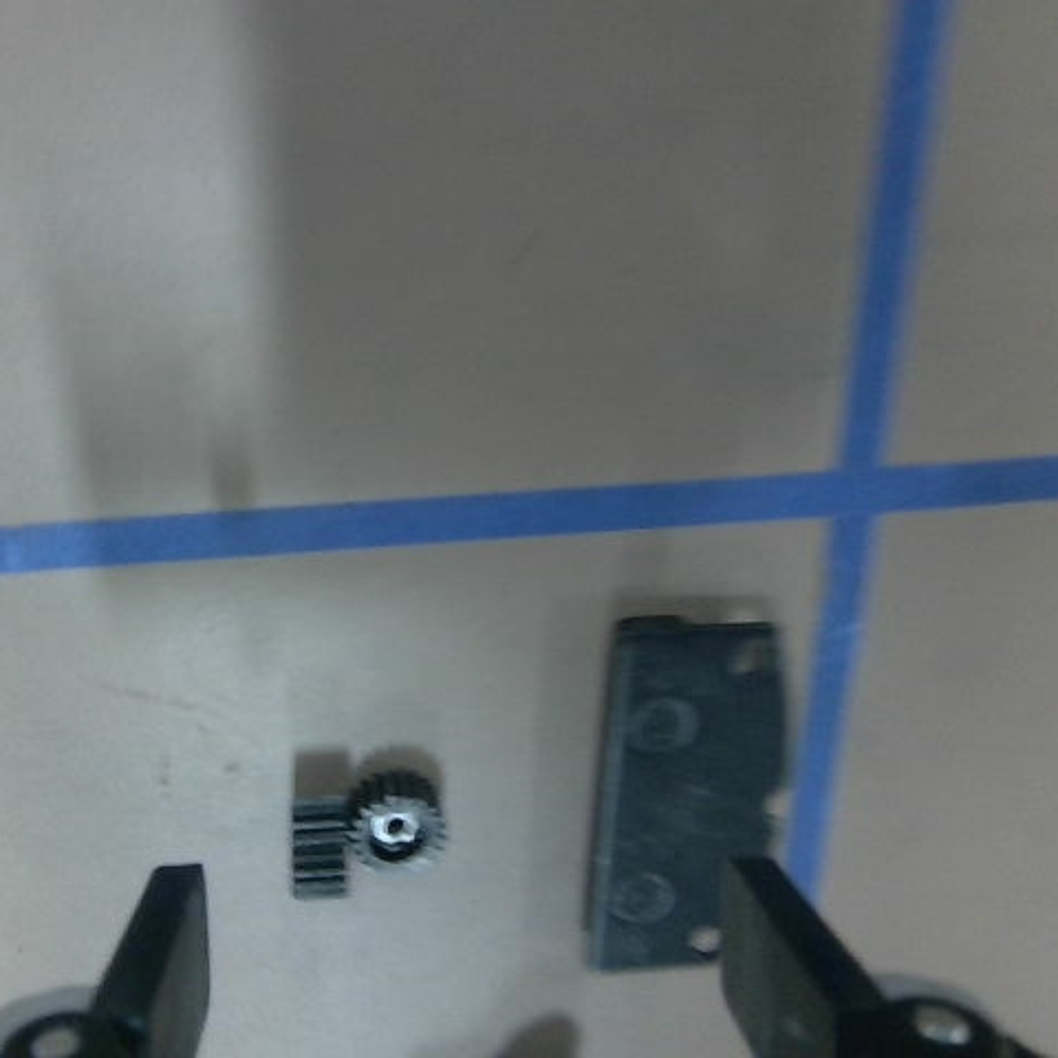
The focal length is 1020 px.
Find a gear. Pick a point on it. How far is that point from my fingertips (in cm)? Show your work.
Where the fingertips would meet: at (459, 899), depth ≈ 16.0 cm
Gear: at (397, 821), depth ≈ 22.8 cm
Ahead = object depth − fingertip depth = 22.8 − 16.0 = 6.8 cm
Right of the fingertips ≈ -0.9 cm
Down from the fingertips ≈ 0.7 cm
Total distance = √(ahead² + right² + down²) = √(6.8² + (-0.9)² + 0.7²) = 6.9 cm
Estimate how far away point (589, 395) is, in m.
0.200
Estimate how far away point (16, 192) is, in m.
0.178
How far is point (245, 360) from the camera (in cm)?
19.2
